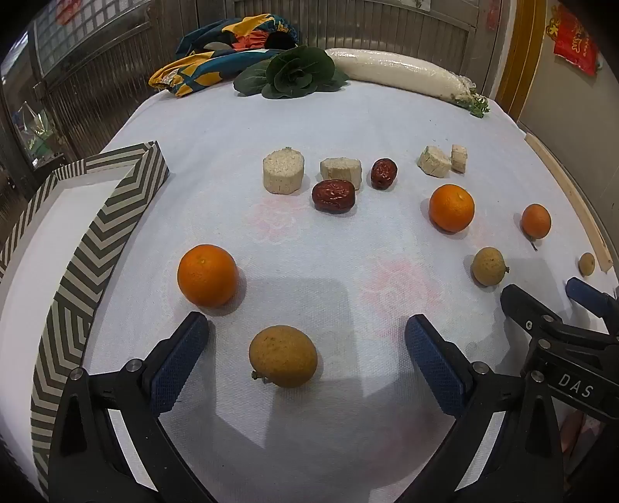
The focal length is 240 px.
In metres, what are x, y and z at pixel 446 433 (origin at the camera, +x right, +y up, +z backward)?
(0.069, -0.089, -0.077)

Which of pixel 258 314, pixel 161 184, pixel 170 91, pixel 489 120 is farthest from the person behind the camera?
pixel 170 91

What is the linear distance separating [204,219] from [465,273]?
178mm

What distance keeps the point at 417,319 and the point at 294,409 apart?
0.070m

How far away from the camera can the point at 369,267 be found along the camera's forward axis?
132mm

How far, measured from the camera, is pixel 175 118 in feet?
0.875

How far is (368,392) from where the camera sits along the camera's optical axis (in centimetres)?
9.4

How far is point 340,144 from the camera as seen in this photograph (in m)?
0.205

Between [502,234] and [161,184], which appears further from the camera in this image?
[161,184]

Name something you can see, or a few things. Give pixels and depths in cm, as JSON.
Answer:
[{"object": "long white radish", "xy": [402, 72], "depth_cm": 30.0}, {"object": "round tan longan", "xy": [283, 356], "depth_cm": 8.3}, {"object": "leafy green vegetable", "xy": [296, 74], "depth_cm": 28.3}, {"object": "box", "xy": [116, 217], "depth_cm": 12.5}]

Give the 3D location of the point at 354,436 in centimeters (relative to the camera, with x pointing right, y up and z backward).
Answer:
(2.2, -8.2, -8.2)

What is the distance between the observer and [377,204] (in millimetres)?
160

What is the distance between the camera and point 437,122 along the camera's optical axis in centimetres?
25.6

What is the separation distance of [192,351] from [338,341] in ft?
0.223

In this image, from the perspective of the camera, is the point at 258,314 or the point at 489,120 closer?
the point at 258,314

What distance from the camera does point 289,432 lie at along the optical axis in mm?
84

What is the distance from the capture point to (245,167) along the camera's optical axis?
185mm

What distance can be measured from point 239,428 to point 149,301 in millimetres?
87
